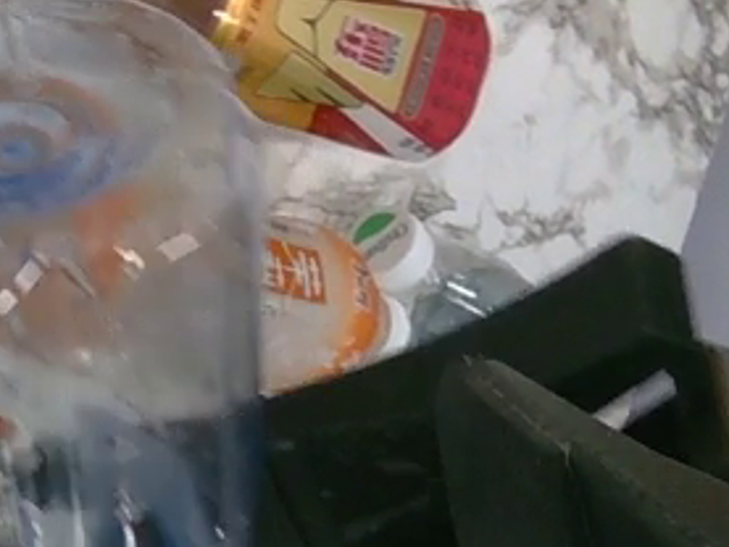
What's the camera's distance to the point at (x=280, y=401), in mm? Roughly is fine.
=> 202 mm
farther from camera: the point at (x=667, y=198) than the point at (x=148, y=537)? True or false?
=> true
Say how far the point at (x=667, y=198) is from the point at (x=567, y=201). In mm, please. Roughly is fine.
=> 133 mm
Camera-to-point at (x=330, y=453) range, in mm? Roughly is fine.
=> 199 mm
Camera distance of the point at (x=227, y=1), in mm? Roughly is fine.
=> 315 mm
